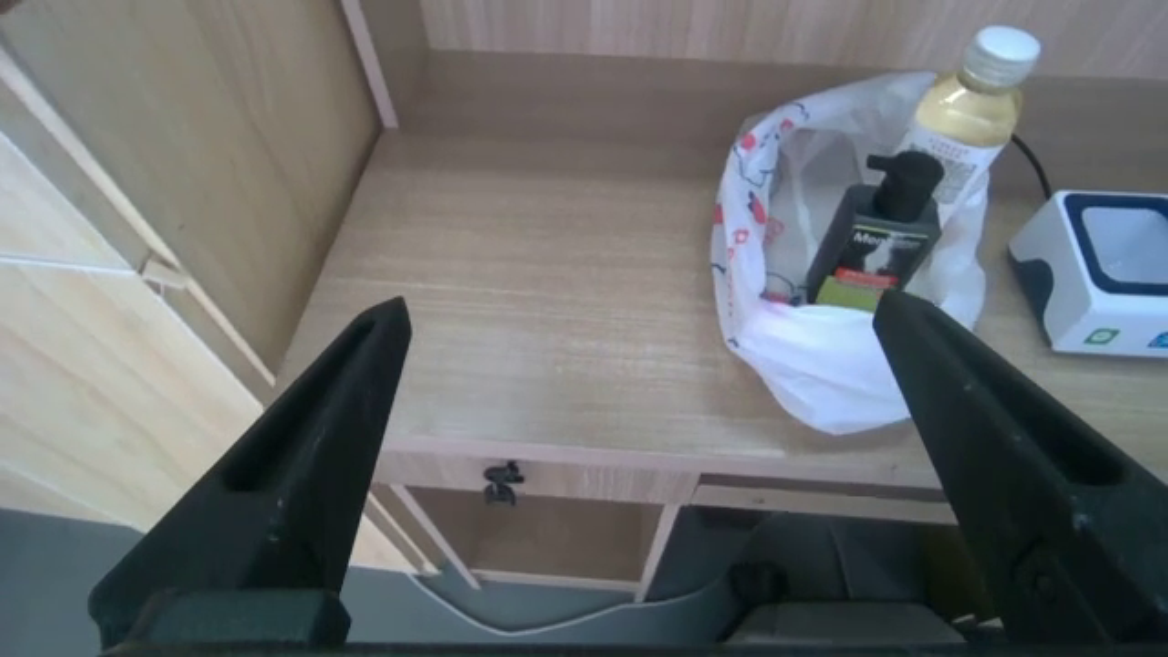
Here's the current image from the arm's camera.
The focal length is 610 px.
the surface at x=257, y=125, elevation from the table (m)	0.108
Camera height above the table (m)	0.375
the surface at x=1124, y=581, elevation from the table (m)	0.302
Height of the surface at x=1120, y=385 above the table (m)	0.000
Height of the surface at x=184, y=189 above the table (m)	0.123
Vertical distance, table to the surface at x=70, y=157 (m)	0.176
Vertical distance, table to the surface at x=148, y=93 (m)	0.176
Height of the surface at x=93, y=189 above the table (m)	0.157
